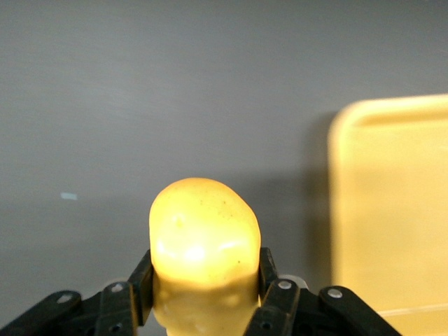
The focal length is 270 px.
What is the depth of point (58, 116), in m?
0.269
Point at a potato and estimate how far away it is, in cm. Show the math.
Position in the image: (204, 234)
Edge pixels: (150, 256), (259, 256)
Span in the image = 259 − 150 = 109 px
True span ≈ 5.4 cm
Depth = focal length × true span / span in the image = 270 × 5.4 / 109 = 13.4 cm
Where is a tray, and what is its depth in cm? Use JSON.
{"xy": [392, 211], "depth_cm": 29.6}
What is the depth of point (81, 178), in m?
0.278
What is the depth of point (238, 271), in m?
0.128
